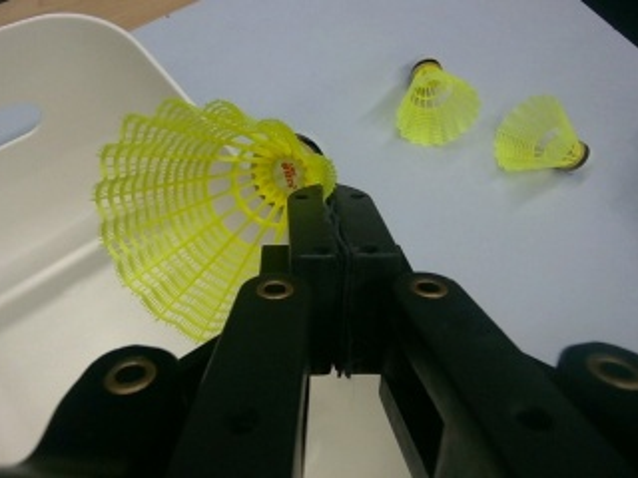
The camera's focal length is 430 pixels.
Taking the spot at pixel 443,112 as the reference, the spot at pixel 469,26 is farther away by 2.6 inches.
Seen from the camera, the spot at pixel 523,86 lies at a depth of 17.1 inches.
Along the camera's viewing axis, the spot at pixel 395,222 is 13.7 inches out.
